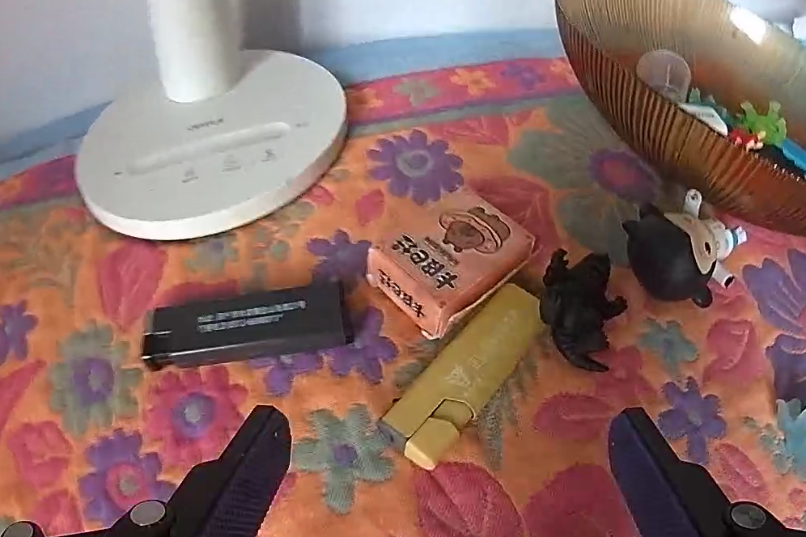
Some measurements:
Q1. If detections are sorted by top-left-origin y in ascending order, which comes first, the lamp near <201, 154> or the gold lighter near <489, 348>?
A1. the lamp

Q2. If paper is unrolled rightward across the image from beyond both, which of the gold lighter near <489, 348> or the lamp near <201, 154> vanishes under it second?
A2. the gold lighter

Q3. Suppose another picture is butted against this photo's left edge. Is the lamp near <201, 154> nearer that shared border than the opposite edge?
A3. yes

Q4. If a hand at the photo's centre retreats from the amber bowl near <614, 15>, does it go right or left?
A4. left

